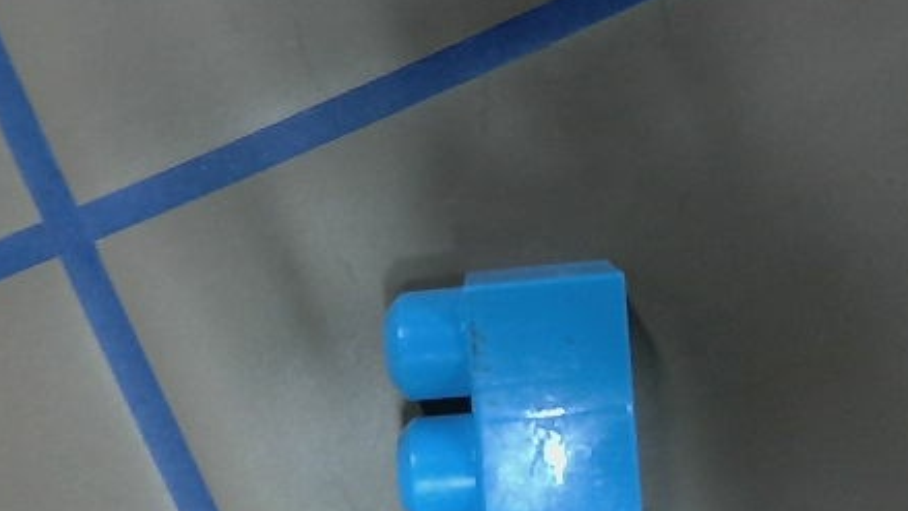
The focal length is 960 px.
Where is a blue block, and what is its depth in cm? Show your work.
Location: (532, 468)
Opposite edges: (400, 483), (637, 463)
Span in pixels = sqrt((637 - 400)^2 + (483 - 463)^2) = 238 px
True span ≈ 5.6 cm
Distance = focal length * true span / span in pixels = 960 * 5.6 / 238 = 22.6 cm
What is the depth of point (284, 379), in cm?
25.1
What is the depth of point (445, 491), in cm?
22.7
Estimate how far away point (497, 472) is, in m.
0.222
